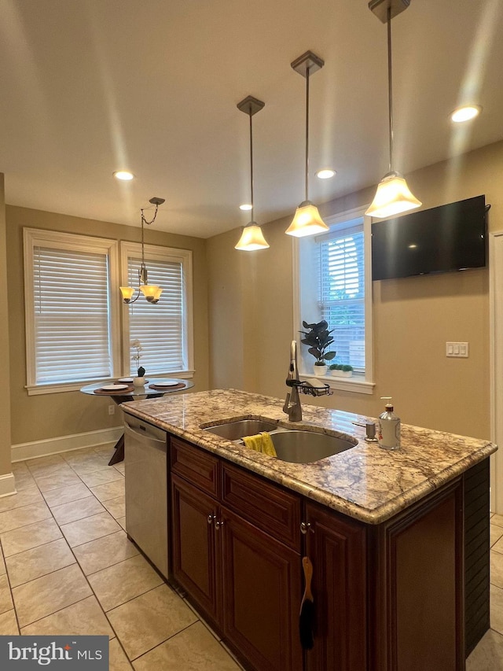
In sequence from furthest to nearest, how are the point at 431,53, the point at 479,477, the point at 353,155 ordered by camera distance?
the point at 353,155
the point at 431,53
the point at 479,477

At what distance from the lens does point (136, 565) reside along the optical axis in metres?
2.26

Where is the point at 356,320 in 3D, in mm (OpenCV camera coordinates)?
(1107, -158, 3889)

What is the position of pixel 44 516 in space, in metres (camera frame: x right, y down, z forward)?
(-1.59, 1.39, 2.83)

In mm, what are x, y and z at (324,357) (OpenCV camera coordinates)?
(788, 239, 3994)

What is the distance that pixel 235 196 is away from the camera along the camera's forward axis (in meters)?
3.67

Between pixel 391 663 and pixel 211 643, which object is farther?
pixel 211 643

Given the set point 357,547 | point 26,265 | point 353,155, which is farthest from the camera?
point 26,265

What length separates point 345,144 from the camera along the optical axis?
8.74 ft

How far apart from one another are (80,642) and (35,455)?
286cm

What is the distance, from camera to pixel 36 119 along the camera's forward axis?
229 centimetres

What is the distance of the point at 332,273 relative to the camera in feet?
13.6

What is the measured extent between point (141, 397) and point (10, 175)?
89.0 inches

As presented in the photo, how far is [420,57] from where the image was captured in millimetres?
1819

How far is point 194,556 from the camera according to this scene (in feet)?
5.81

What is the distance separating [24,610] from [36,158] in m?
2.93

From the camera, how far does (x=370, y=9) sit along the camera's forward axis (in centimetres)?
153

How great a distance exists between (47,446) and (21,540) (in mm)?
1743

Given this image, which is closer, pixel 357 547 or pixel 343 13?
pixel 357 547

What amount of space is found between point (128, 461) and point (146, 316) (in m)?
2.84

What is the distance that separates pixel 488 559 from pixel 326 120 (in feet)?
8.33

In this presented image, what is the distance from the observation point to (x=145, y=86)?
78.8 inches
